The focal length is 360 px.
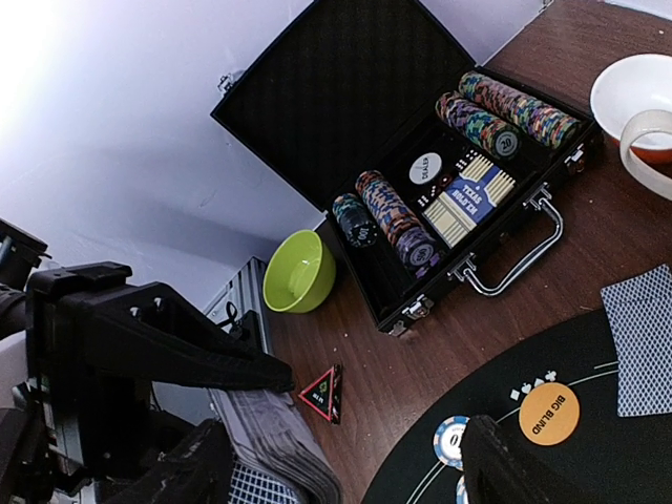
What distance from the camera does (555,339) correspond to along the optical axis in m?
0.242

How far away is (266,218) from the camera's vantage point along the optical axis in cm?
59.7

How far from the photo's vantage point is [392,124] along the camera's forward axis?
1.474 feet

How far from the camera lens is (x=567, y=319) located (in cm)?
24.2

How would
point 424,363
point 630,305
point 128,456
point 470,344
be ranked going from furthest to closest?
1. point 424,363
2. point 470,344
3. point 630,305
4. point 128,456

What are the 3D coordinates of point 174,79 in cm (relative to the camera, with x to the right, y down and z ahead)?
(-22.6, -23.1, 41.2)

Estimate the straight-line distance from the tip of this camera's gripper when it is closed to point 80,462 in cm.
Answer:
10.7

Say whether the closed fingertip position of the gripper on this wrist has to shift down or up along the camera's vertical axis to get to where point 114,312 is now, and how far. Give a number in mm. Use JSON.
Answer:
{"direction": "up", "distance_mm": 33}

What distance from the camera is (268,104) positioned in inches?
16.99

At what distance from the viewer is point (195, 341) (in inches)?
5.73

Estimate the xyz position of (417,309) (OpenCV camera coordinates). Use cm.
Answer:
(7.0, 5.5, 32.0)

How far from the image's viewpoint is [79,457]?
9.5 cm

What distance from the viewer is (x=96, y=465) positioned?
0.102 meters

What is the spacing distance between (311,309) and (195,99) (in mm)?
329

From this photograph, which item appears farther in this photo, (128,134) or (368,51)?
(128,134)

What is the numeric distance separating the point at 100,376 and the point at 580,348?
300mm

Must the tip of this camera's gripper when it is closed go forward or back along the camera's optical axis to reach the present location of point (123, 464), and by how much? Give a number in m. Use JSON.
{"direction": "forward", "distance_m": 0.020}

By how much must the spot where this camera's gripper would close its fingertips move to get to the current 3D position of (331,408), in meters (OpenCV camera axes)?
(-0.012, 0.118, 0.269)

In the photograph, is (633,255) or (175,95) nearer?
(633,255)

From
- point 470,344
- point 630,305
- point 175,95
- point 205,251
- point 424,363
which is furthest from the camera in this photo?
point 205,251

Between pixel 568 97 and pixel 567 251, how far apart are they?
194 mm

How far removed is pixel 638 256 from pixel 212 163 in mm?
540

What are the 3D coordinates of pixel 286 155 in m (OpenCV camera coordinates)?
(-0.073, -0.124, 0.462)

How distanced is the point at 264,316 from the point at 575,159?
1.527 feet

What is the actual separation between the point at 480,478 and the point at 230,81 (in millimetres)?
500

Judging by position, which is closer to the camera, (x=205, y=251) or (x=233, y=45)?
(x=233, y=45)

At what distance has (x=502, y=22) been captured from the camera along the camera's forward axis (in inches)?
17.62
